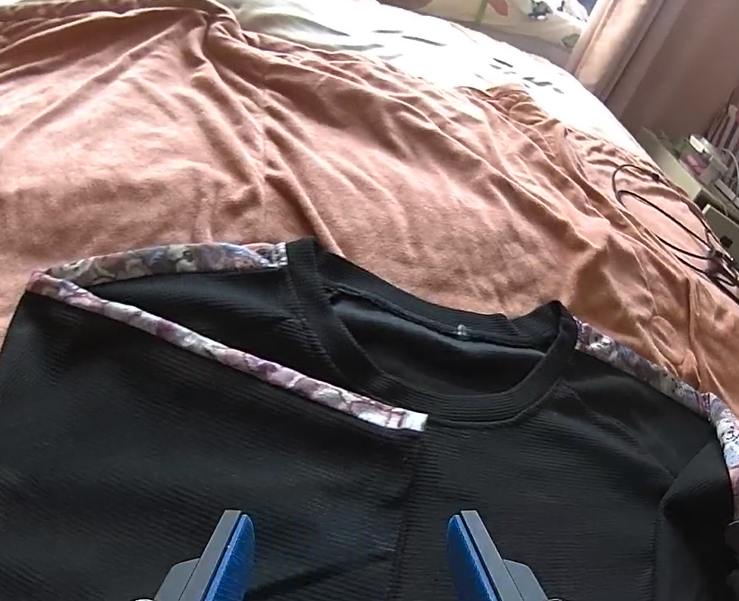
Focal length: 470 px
> What is the direct line distance between the wrinkled orange blanket @ (77, 137) and the small black shirt @ (533, 480) in mm? Number only.
424
> Give me the range from the camera to the small black shirt @ (533, 480). Give it in mm. Number only.
242
> quick check: point (215, 394) or the wrinkled orange blanket @ (77, 137) closer to cam?
point (215, 394)
> If you measured from the camera, would point (122, 169) or point (125, 404) be closer?
point (125, 404)
> Checking: how far is point (196, 113) from point (215, 394) in mm? Number only.
294
> Point (196, 113) vs point (618, 147): is the first one farther from the camera? Reply YES or NO.
NO.
> From point (125, 404), how far is point (14, 239) in mm? Number only.
159
